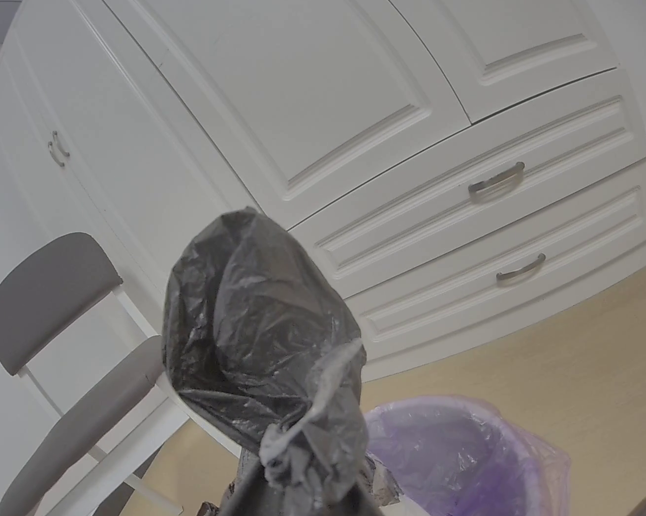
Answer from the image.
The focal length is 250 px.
Quick one: depth of the surface at (85, 355) (inches)?
about 28.7 inches
How far off is the surface at (415, 130) from whoever took this picture (inches)?
about 15.7 inches
Depth reading at the surface at (496, 145) (inches)?
about 14.8 inches
Relative to the camera, is the surface at (141, 447) farther off than the surface at (278, 87)? (yes/no)
no
